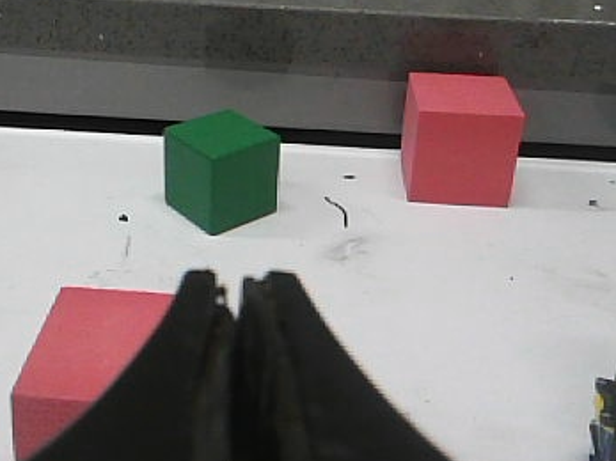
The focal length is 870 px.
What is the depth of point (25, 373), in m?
0.29
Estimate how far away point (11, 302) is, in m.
0.42
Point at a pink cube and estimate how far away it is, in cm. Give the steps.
Location: (464, 121)
Endpoints: (459, 202), (466, 74)
Size in the image = √((466 − 459)² + (202 − 74)²) = 128 px
Actual size ≈ 7.9 cm
Depth = focal length × actual size / size in the image = 870 × 7.9 / 128 = 53.7 cm
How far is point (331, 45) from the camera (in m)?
0.56
